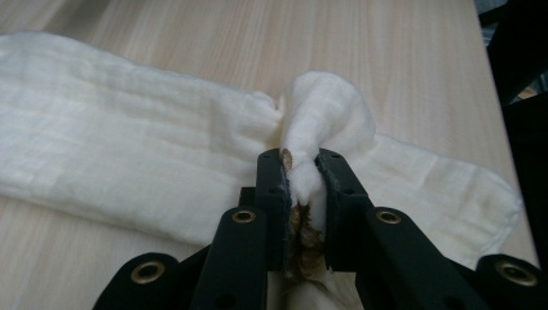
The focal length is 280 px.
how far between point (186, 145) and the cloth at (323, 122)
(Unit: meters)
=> Close to 0.055 meters.
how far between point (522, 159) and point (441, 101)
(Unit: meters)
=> Close to 0.126 meters.
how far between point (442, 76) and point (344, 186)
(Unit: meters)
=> Close to 0.122 meters.
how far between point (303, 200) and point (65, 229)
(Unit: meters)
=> Close to 0.095 meters.
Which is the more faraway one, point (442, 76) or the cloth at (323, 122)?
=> Point (442, 76) is further.
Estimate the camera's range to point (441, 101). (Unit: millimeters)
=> Roughly 152 millimeters from the viewpoint.
